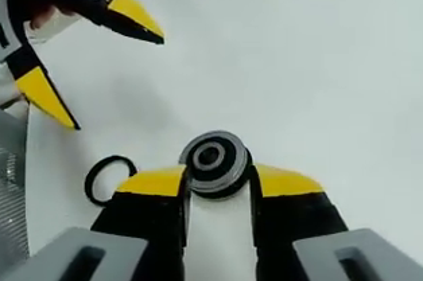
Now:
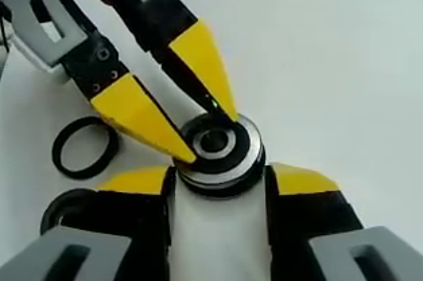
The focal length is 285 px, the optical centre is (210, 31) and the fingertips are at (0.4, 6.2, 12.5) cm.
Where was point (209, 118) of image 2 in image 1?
[204, 138]
